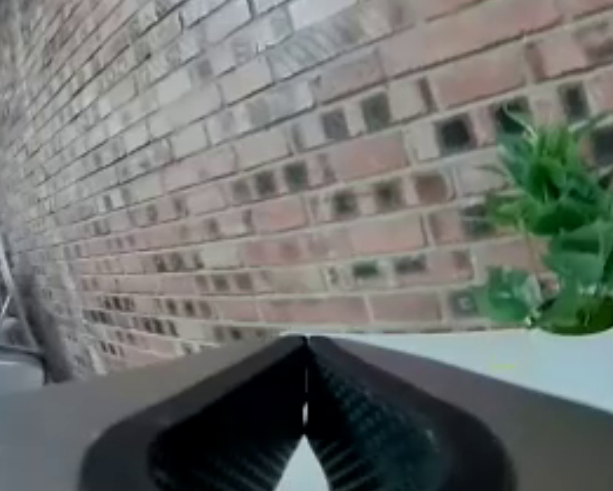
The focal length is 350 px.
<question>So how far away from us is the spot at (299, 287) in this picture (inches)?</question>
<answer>It's roughly 25.7 in from the lens.</answer>
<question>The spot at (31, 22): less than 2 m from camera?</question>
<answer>yep</answer>
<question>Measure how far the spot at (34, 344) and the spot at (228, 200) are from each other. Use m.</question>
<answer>Somewhere around 2.065 m.</answer>
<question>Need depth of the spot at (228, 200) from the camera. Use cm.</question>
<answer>67.1 cm from the camera.</answer>
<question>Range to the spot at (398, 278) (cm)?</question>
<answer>Looks like 54.6 cm.</answer>
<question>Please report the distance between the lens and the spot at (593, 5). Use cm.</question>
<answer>28.6 cm, roughly.</answer>
